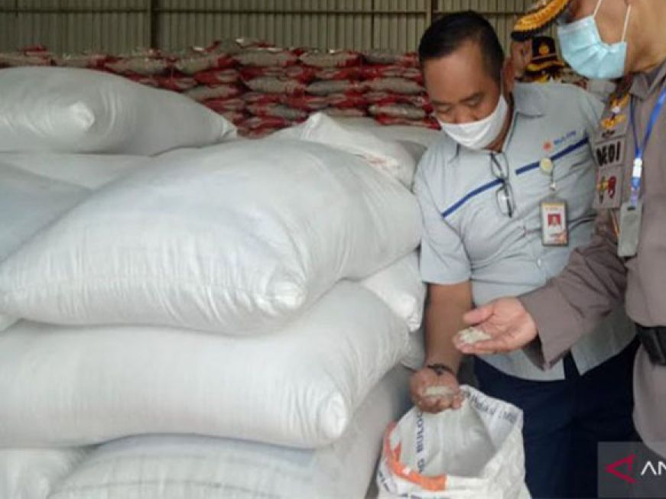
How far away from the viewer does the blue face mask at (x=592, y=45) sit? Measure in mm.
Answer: Its depth is about 2419 mm.
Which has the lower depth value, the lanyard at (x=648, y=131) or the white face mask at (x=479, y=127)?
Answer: Going with the lanyard.
